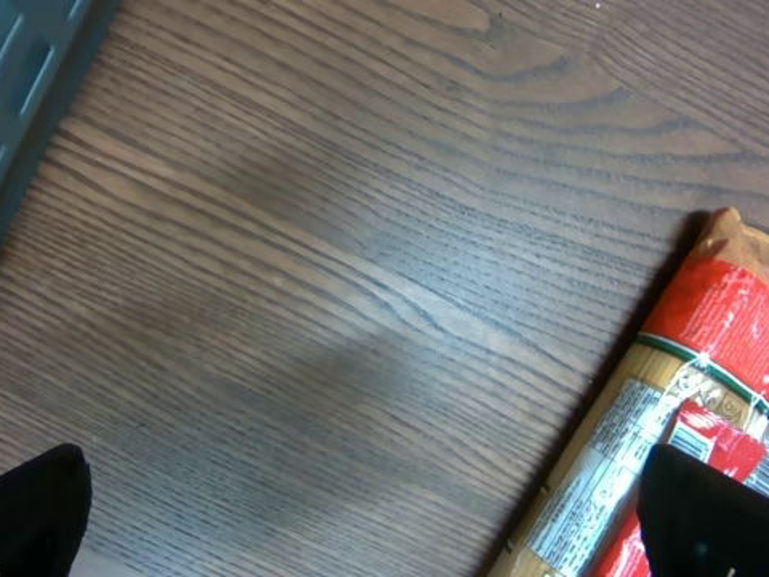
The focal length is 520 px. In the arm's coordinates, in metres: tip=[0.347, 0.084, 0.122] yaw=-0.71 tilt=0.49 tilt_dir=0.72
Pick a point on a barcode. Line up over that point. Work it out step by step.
Barcode: pixel (768, 480)
Where the gripper would land: (330, 375)
Offset right in the picture ~ 0.173 m
Offset up in the picture ~ -0.037 m
Picture right, in the arm's axes = (cos(yaw), sin(yaw)) = (cos(-0.71), sin(-0.71)) = (0.758, -0.652)
Picture up, in the arm's axes = (-sin(yaw), cos(yaw)) = (0.652, 0.758)
Move = offset right * picture right + offset up * picture up = 0.173 * (0.758, -0.652) + (-0.037) * (0.652, 0.758) = (0.107, -0.141) m
New position = tip + move = (0.347, 0.084) + (0.107, -0.141) = (0.454, -0.057) m
Distance to move = sqrt(0.107**2 + (-0.141)**2) = 0.177 m
Lined up before the move (within 0.02 m)? 0.177 >= 0.02, so no
